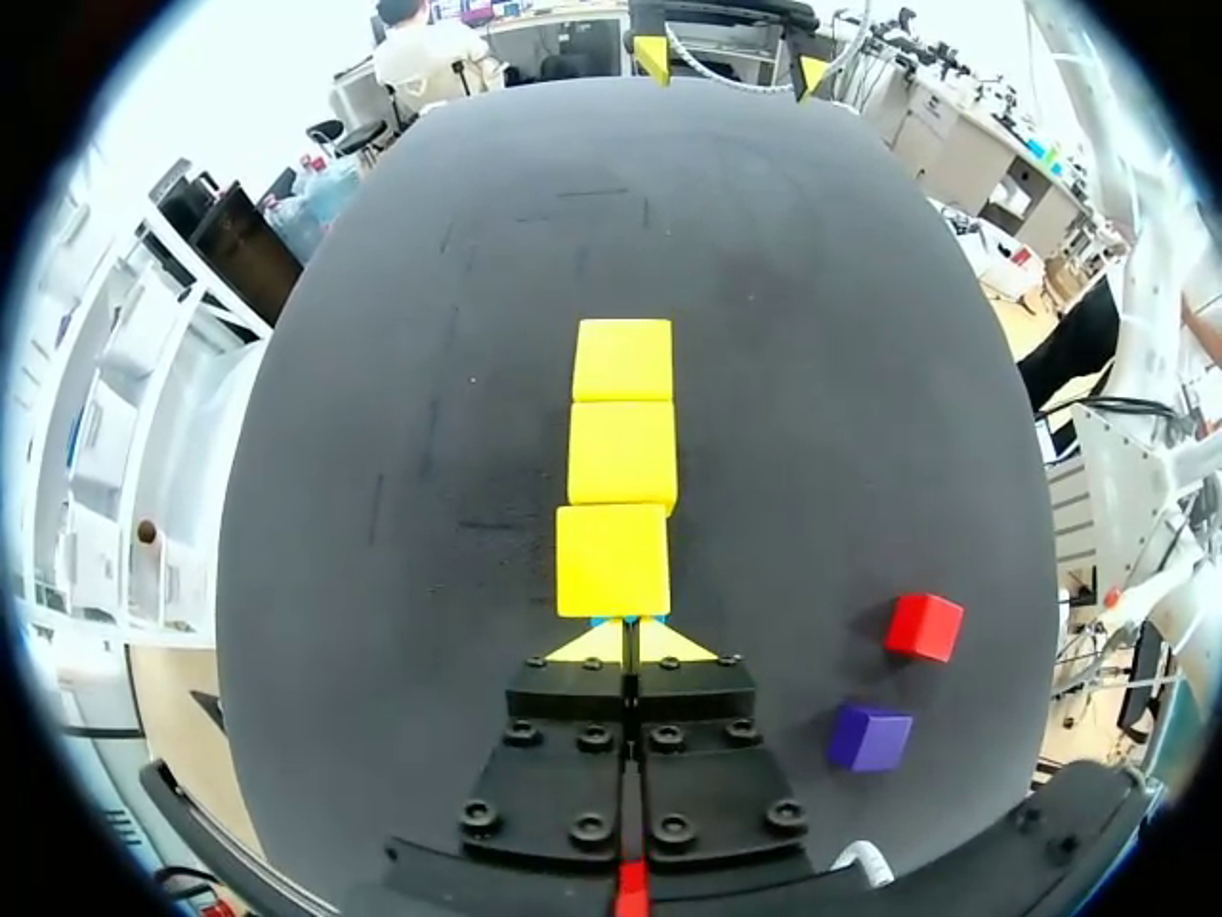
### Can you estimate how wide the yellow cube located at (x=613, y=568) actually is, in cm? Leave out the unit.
2.9

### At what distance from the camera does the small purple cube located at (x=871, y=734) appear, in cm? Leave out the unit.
13.3

